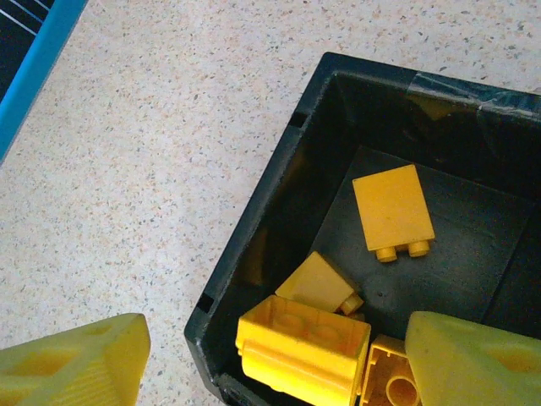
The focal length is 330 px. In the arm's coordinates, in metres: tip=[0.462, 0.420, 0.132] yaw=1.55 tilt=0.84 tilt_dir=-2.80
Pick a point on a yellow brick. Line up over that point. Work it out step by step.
Yellow brick: pixel (299, 352)
Where the gripper would land: (315, 324)
Gap right in the picture ≈ -0.005 m
Gap up in the picture ≈ -0.009 m
Picture right, in the arm's axes = (cos(yaw), sin(yaw)) = (cos(1.55), sin(1.55)) = (0.021, 1.000)
Picture up, in the arm's axes = (-sin(yaw), cos(yaw)) = (-1.000, 0.021)
Move = gap right × picture right + gap up × picture up = -0.005 × (0.021, 1.000) + (-0.009) × (-1.000, 0.021) = (0.009, -0.005) m
Goal = tip + move = (0.462, 0.420) + (0.009, -0.005) = (0.471, 0.415) m
Distance to move = √(0.009² + (-0.005)²) = 0.010 m
Lined up already (within 0.02 m)? 0.010 < 0.02, so yes
